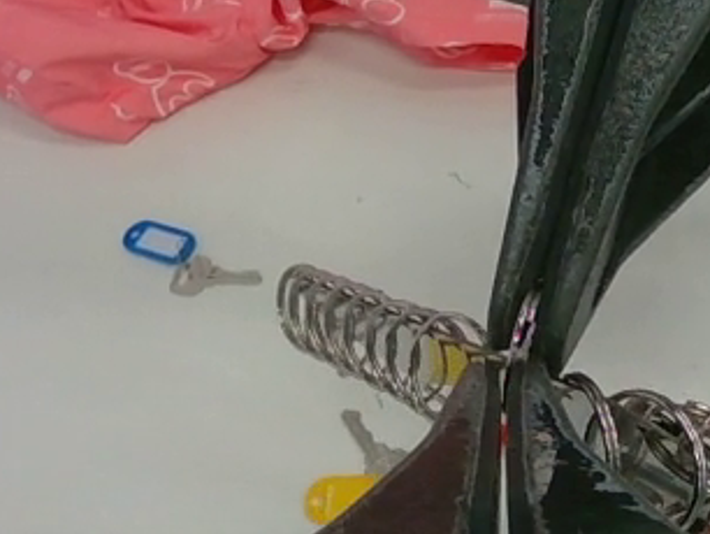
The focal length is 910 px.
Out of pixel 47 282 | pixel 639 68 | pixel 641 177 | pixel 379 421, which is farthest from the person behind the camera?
pixel 47 282

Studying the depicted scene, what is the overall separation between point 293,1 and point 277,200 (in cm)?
12.9

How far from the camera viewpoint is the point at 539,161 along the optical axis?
0.14 m

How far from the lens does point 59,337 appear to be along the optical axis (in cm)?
52.8

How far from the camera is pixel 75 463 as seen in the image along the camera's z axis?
481mm

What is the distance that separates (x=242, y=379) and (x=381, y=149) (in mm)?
157

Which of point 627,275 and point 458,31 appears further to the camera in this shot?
point 458,31

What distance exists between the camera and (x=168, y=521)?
44.8cm

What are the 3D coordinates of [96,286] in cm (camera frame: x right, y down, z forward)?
(-14.2, 1.1, 54.1)

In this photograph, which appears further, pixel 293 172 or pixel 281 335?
pixel 293 172

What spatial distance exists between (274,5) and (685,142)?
17.48 inches

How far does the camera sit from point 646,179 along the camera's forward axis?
0.541ft

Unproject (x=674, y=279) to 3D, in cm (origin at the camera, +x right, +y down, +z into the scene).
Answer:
(15.9, 0.6, 43.5)

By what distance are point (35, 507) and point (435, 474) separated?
42.0 centimetres

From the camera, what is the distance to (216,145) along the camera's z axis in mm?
577

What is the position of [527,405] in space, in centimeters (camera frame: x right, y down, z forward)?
(2.3, 1.8, 11.9)

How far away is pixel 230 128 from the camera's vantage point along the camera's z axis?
0.58 meters

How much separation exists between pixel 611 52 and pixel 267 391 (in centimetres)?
35.8

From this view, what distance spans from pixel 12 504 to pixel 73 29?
27.9 centimetres

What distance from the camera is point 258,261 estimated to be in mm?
517

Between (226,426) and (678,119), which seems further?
(226,426)

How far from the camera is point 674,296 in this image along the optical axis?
0.43 m

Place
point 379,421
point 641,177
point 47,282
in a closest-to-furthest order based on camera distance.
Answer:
point 641,177 → point 379,421 → point 47,282
